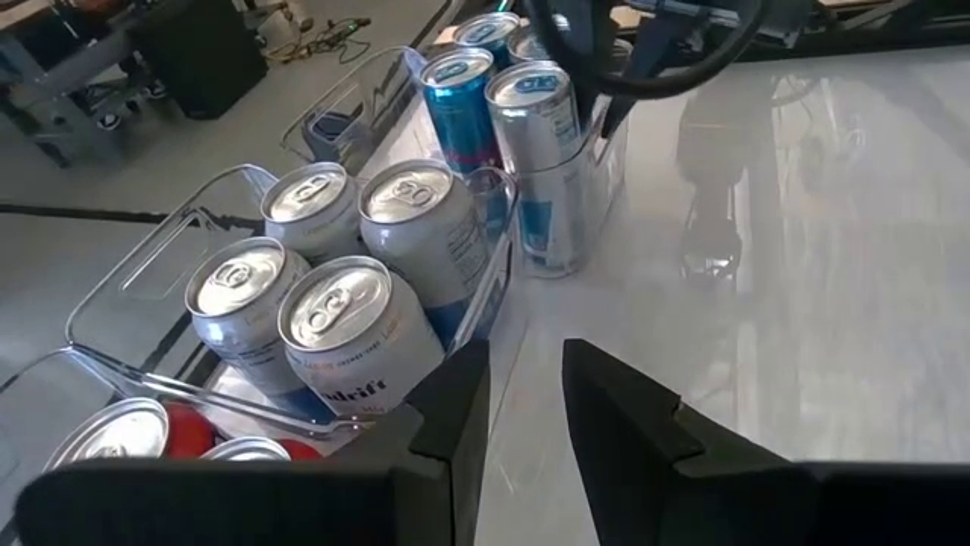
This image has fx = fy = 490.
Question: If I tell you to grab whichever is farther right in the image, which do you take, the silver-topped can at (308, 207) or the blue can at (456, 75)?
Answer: the blue can

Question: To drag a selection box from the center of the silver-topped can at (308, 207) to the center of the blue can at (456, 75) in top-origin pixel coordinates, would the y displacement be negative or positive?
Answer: negative

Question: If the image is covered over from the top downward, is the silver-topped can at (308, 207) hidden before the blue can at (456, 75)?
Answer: no

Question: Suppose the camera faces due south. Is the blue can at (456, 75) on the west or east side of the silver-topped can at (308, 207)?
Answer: west

